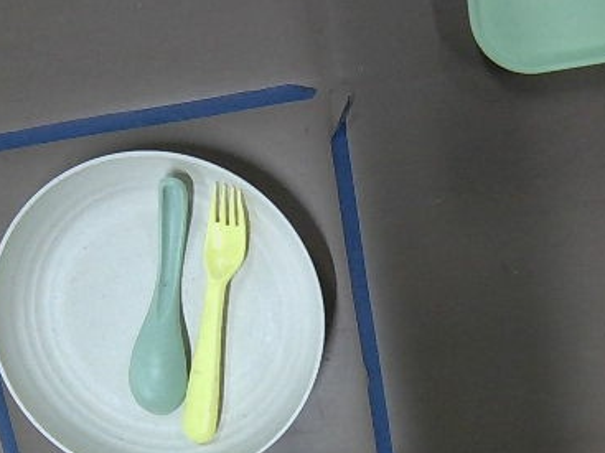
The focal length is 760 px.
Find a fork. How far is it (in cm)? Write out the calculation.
Position in the image: (225, 233)
Endpoints: (201, 442), (233, 186)
Size in the image = √((233 - 201)² + (442 - 186)²) = 258 px
Actual size ≈ 16.3 cm
Depth = focal length · actual size / size in the image = 760 · 16.3 / 258 = 48.0 cm
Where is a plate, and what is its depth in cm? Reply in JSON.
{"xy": [75, 266], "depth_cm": 47.1}
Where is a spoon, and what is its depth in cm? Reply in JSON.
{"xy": [155, 366], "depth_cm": 46.9}
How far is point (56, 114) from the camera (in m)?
0.454
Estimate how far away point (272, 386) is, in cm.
47.8
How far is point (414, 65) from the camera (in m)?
0.438
